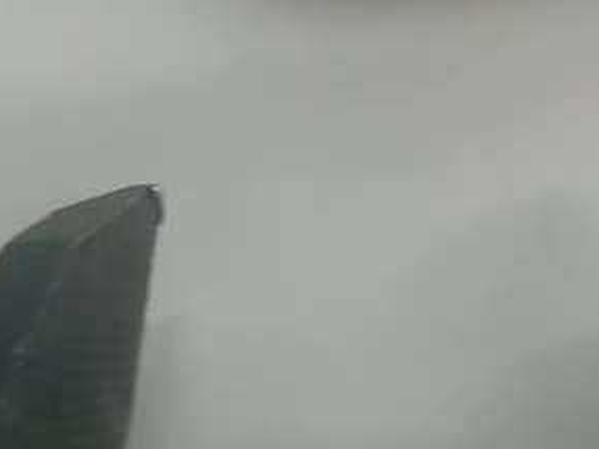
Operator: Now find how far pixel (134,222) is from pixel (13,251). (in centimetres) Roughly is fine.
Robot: 2 cm
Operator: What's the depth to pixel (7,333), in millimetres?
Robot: 66 mm
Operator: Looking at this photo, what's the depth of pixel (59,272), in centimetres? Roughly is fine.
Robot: 7 cm
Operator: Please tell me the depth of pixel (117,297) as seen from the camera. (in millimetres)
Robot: 88 mm
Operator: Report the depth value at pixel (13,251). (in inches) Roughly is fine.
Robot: 3 in
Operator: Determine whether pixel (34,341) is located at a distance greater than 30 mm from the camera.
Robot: yep
